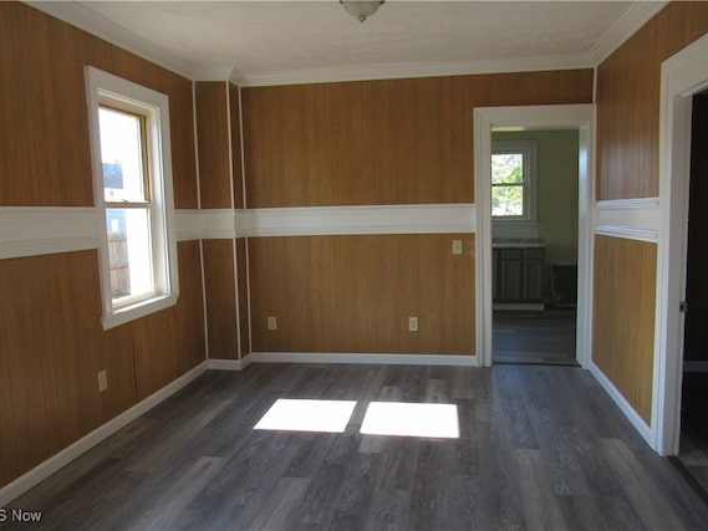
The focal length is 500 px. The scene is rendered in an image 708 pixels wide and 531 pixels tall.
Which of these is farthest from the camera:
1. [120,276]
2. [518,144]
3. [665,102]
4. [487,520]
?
[518,144]

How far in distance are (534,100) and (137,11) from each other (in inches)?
118

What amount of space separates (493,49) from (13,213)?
3.31 m

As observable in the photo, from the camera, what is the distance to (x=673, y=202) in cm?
259

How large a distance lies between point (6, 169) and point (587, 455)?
11.1 ft

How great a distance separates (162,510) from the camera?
7.99ft

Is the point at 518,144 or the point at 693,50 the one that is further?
the point at 518,144

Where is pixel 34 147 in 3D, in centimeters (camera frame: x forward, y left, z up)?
(268, 166, 61)

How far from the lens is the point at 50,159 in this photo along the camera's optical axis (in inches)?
110

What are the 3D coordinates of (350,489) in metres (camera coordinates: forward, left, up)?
(2.55, 0.02, -1.13)

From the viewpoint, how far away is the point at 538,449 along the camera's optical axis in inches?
113

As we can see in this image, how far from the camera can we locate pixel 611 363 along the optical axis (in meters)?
3.59

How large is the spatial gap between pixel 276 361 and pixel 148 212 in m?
1.78

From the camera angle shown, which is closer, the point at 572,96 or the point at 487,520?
the point at 487,520

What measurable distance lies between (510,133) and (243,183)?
13.4 feet

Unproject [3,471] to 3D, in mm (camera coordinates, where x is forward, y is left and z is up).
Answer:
(2488, 1688, -995)

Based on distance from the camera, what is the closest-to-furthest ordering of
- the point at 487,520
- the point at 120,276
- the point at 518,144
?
the point at 487,520 → the point at 120,276 → the point at 518,144

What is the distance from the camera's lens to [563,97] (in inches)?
162

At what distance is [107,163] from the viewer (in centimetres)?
338

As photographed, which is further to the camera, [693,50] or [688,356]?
[688,356]

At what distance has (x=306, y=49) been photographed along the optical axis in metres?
3.76

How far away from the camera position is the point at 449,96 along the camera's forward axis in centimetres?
424

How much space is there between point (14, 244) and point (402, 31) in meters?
2.61
